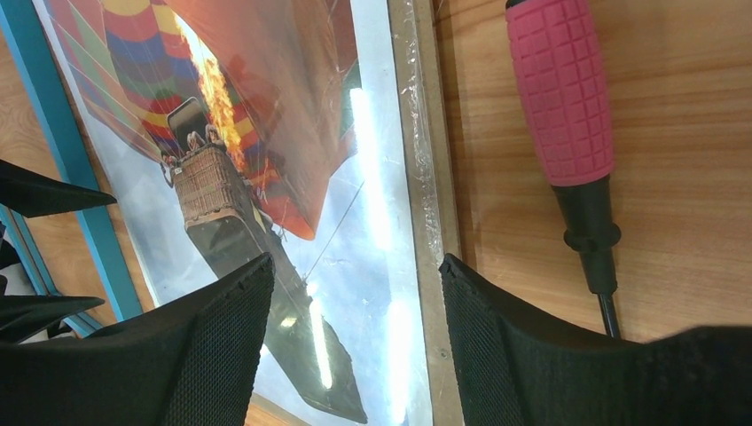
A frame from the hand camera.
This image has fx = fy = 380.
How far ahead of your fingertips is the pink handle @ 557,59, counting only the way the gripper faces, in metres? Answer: 0.009
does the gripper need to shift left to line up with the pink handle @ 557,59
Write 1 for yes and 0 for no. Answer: 0
